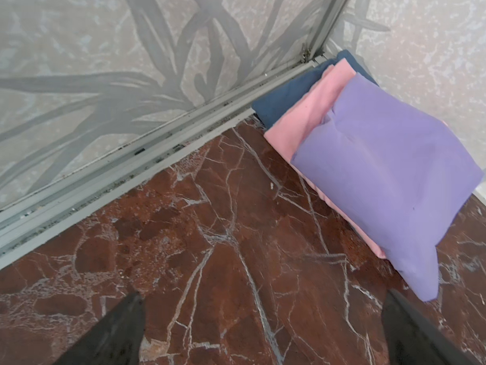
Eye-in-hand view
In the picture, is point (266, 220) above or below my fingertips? above
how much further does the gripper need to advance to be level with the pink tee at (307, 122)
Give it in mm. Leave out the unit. 260
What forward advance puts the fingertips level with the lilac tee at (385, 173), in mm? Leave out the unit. 201
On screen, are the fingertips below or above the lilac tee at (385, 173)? below
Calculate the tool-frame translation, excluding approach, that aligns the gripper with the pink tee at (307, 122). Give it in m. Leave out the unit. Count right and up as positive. 0.062, -0.031
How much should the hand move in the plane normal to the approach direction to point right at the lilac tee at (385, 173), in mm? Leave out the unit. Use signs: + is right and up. 144, -67
